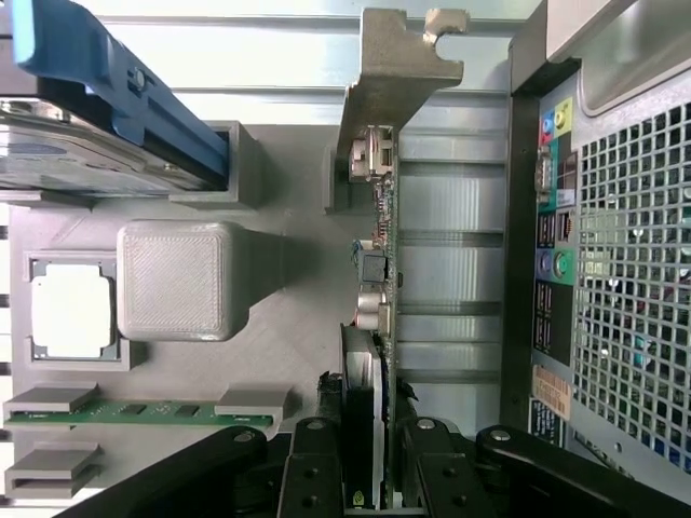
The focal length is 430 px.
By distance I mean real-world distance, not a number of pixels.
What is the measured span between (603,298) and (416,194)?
4.36 inches

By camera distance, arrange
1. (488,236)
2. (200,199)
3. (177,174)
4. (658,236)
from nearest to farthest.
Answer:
(658,236) → (177,174) → (200,199) → (488,236)

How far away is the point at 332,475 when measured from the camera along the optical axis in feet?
0.271

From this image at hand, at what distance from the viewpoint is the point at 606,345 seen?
167 mm

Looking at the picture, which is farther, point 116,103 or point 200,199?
point 200,199

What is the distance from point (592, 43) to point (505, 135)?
0.067 m

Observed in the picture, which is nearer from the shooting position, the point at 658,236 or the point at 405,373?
the point at 658,236

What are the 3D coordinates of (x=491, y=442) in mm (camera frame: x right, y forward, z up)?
(35, 99, -42)

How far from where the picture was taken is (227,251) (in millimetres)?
98

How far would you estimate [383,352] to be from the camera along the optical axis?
0.440 feet

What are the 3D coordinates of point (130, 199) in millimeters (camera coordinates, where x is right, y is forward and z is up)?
(-118, 233, 36)

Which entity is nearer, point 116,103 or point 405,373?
point 116,103

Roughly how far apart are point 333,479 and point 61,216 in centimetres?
22.8

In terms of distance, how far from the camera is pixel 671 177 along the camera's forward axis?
0.132 metres

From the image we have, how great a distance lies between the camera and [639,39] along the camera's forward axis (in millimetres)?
173

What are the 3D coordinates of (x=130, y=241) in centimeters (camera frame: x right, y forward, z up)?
(-5.0, 9.8, 0.5)

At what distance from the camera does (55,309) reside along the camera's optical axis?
0.222 m

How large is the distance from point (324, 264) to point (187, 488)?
0.161 metres

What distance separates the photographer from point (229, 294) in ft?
0.325

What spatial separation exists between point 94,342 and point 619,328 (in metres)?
0.245

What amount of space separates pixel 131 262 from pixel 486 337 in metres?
0.201

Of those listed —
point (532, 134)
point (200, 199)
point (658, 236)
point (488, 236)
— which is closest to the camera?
point (658, 236)

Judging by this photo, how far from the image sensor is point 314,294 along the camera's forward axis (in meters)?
0.239
